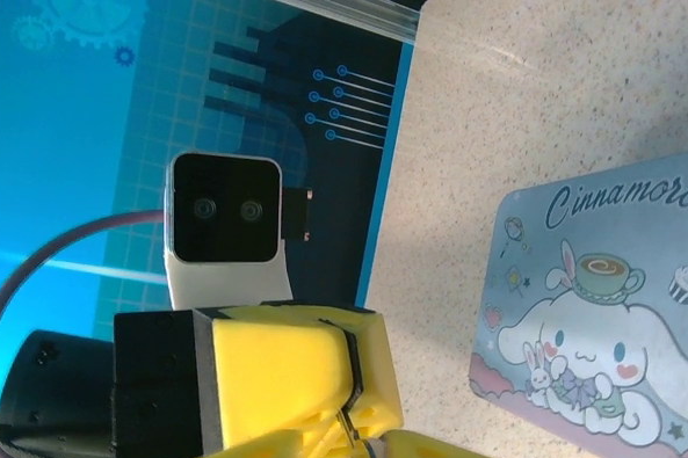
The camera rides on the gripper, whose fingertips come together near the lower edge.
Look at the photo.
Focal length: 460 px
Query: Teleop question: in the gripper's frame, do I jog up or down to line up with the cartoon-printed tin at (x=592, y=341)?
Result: down
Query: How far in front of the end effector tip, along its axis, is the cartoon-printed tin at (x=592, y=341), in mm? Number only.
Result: 104
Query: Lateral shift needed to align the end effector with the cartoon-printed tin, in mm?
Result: 114 right
